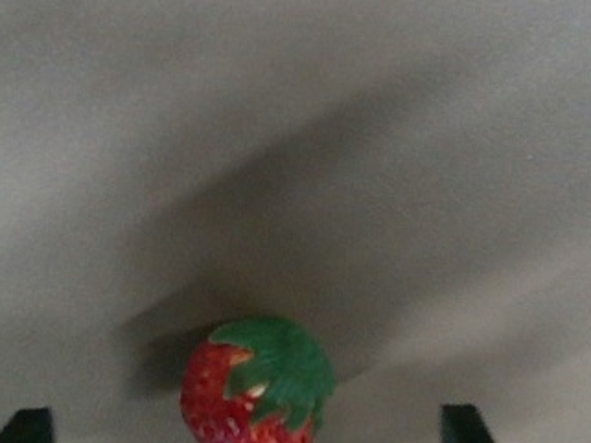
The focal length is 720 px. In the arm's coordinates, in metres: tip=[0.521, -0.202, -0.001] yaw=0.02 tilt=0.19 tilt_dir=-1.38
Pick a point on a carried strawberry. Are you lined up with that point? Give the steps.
Carried strawberry: pixel (260, 379)
Spot straight below the gripper: (248, 421)
Error right in the picture ≈ 0.003 m
Error up in the picture ≈ 0.019 m
Picture right, in the arm's axes = (cos(yaw), sin(yaw)) = (cos(0.02), sin(0.02)) = (1.000, 0.020)
Picture up, in the arm's axes = (-sin(yaw), cos(yaw)) = (-0.020, 1.000)
Move = error right × picture right + error up × picture up = 0.003 × (1.000, 0.020) + 0.019 × (-0.020, 1.000) = (0.003, 0.019) m
Goal = tip + move = (0.521, -0.202) + (0.003, 0.019) = (0.524, -0.183) m
Length of the move = √(0.003² + 0.019²) = 0.019 m
Lined up (within 0.02 m)? 0.019 < 0.02, so yes
